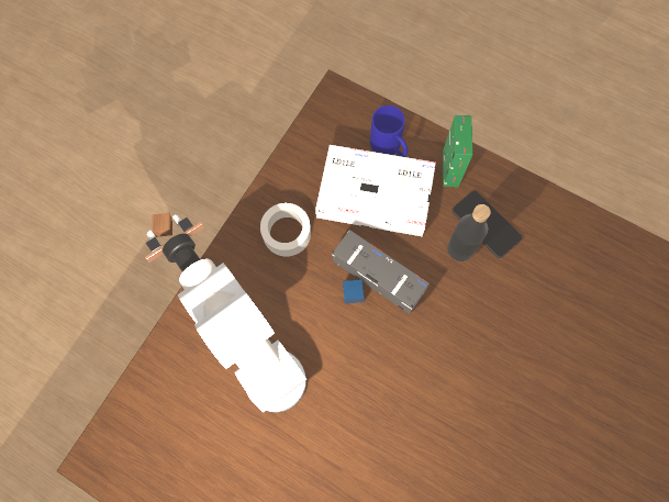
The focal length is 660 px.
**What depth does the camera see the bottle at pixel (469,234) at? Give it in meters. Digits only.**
1.29

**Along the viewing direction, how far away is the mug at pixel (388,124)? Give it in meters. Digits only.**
1.51

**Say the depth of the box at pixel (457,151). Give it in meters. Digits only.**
1.33

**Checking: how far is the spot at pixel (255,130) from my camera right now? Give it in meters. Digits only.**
2.21

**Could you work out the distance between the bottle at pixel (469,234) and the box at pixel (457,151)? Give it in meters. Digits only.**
0.17

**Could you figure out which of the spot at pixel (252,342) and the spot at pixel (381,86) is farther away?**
spot at pixel (381,86)

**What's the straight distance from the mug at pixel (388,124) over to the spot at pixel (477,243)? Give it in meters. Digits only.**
0.37

